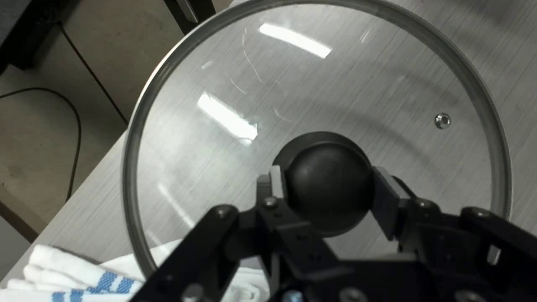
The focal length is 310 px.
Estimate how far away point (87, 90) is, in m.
1.076
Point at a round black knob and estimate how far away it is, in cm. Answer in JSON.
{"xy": [321, 160], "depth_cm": 15.3}
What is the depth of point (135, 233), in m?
0.193
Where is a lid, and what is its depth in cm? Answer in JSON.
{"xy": [297, 67], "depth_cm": 26.0}
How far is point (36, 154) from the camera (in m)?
1.050
